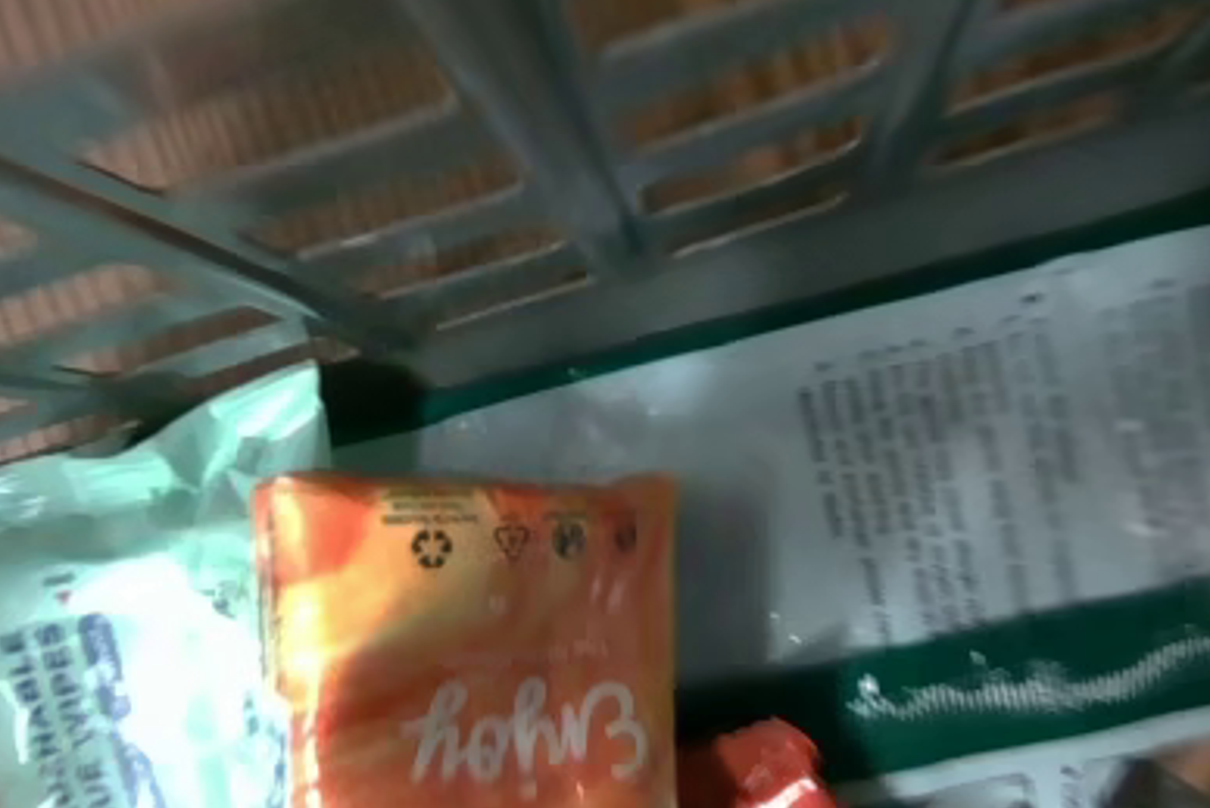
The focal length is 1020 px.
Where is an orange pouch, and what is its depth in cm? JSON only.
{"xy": [466, 600], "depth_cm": 11.6}
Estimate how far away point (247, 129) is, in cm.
6.9
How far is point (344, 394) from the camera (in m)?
0.156
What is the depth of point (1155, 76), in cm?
11.8
